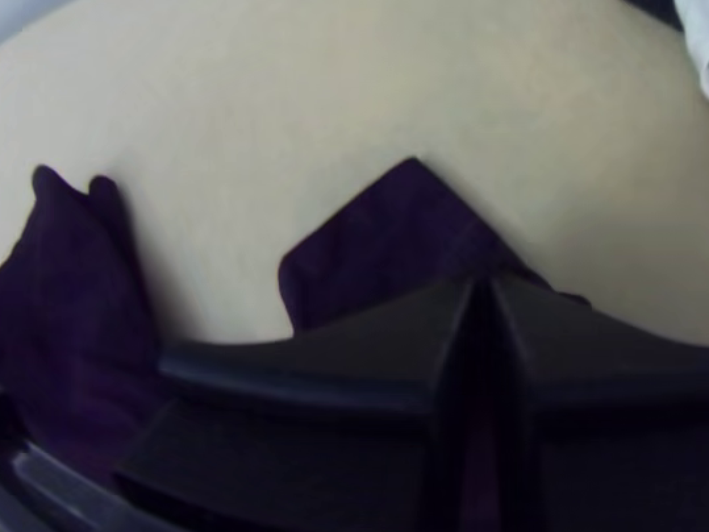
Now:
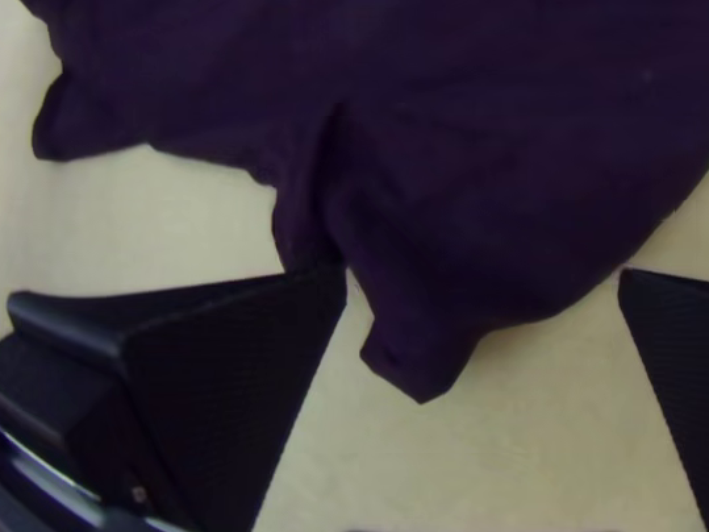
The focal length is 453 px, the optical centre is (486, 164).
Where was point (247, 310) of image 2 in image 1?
on the gripper
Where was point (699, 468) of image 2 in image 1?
on the gripper
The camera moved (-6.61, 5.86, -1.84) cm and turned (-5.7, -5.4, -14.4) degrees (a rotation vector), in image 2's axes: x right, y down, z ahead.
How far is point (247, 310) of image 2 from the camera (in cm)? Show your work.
Match in image 1: it moves with the camera, so can't triangulate
Depth ≈ 6.6 cm
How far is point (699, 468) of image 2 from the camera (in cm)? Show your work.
Match in image 1: it moves with the camera, so can't triangulate
Depth ≈ 6.8 cm
